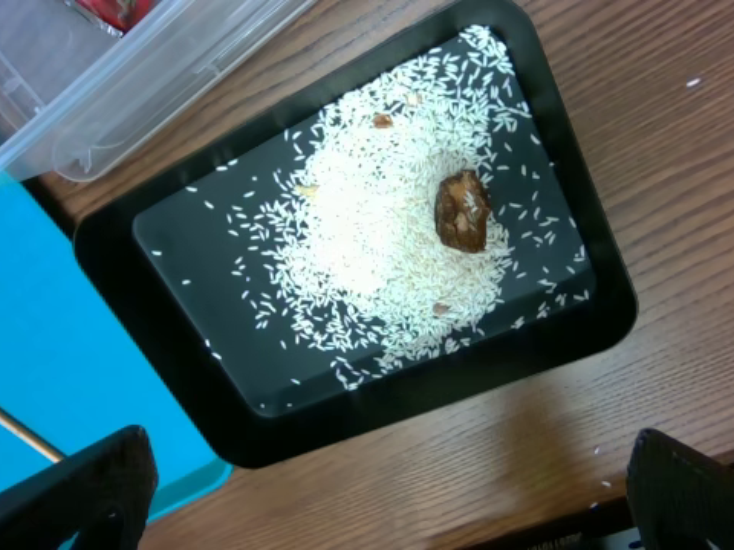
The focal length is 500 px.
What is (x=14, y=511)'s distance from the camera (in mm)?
64

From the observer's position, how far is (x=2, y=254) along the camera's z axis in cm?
34.2

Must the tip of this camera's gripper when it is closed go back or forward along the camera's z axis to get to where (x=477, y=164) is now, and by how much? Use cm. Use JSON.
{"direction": "forward", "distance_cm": 17.4}

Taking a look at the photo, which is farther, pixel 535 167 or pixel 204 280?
pixel 204 280

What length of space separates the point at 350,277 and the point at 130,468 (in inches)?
8.72

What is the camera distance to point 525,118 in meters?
0.257

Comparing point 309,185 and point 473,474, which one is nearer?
point 309,185

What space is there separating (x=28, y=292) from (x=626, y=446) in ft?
1.380

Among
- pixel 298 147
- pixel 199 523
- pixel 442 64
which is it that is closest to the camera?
pixel 442 64

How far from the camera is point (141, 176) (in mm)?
308

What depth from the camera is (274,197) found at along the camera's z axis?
0.296 m

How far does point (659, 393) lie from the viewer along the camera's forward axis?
30.5 cm

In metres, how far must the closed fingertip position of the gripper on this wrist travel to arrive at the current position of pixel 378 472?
0.292

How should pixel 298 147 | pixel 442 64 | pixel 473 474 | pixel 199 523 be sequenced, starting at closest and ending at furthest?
pixel 442 64 < pixel 298 147 < pixel 473 474 < pixel 199 523

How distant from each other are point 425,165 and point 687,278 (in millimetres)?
164

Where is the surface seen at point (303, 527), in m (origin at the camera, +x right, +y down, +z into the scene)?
(-0.050, 0.202, 0.398)

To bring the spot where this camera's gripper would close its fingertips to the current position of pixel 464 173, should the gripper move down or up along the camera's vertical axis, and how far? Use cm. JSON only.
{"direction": "up", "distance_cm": 8.9}

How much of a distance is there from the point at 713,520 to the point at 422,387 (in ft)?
0.812

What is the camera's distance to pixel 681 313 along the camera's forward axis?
285 millimetres

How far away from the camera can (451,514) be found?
0.368 metres

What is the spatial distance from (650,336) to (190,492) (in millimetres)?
344

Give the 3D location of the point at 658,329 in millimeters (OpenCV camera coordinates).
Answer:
(175, 33, 290)

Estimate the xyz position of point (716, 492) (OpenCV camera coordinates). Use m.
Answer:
(0.050, 0.031, 0.068)

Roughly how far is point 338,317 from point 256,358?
0.225 feet

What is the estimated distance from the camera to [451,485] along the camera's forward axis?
35.8 cm

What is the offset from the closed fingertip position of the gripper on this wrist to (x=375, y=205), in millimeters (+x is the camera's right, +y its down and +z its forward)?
(1, -75, 192)
